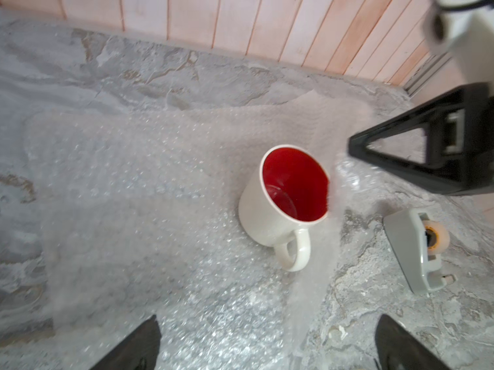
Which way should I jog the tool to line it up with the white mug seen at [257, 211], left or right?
Going by the photo, left.

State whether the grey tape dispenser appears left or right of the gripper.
Right, no doubt.

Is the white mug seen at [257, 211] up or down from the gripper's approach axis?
It's down.

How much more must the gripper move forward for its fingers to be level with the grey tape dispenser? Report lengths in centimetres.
About 18.6 centimetres along the axis.

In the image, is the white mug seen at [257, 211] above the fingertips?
Yes.

